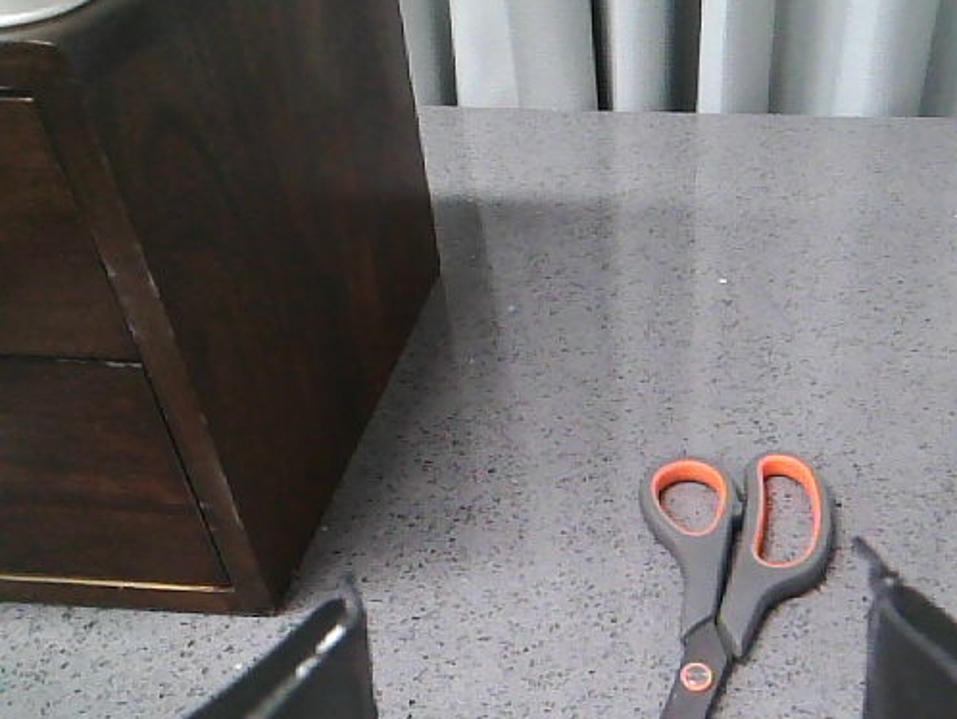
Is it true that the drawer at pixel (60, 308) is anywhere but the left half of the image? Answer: no
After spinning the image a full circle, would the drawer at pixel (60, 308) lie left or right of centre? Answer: left
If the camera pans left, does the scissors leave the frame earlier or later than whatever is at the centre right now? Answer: earlier
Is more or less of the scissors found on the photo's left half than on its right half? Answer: less
